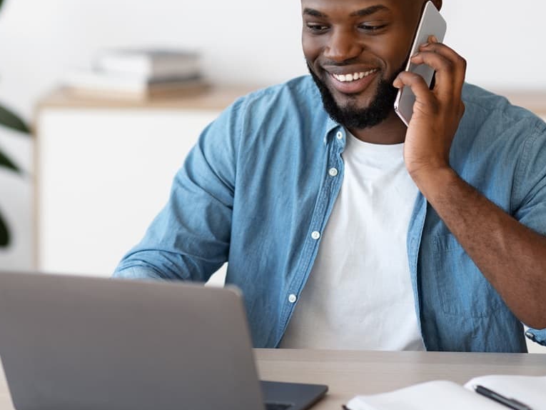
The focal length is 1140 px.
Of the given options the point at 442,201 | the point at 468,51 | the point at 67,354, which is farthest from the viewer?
the point at 468,51

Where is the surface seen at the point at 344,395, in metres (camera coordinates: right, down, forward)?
(0.09, 0.23, 1.40)

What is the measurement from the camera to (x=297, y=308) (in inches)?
72.7

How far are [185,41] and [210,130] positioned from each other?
1532 mm

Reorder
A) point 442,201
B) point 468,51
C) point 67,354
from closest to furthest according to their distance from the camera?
point 67,354, point 442,201, point 468,51

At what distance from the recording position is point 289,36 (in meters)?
3.39

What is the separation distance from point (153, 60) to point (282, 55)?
1.43ft

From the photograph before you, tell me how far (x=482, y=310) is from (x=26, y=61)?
2.06 meters

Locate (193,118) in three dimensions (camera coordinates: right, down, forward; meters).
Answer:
(-0.22, -0.24, 3.12)

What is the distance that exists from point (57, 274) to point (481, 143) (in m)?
0.83

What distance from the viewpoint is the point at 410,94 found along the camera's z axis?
5.89 ft

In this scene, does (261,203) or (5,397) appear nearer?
(5,397)

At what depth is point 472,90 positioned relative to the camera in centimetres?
194

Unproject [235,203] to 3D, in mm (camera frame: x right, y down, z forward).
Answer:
(-62, -2, 1898)

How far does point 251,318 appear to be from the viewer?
6.14 ft

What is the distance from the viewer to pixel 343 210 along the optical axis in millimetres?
1867

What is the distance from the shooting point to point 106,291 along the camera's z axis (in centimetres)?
123

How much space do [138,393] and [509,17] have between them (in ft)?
7.67

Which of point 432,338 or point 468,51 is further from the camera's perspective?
point 468,51

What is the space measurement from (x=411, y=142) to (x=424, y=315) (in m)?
0.28

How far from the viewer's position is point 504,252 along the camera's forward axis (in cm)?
163

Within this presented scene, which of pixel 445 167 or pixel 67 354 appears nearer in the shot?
pixel 67 354

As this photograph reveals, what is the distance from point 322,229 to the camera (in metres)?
1.85
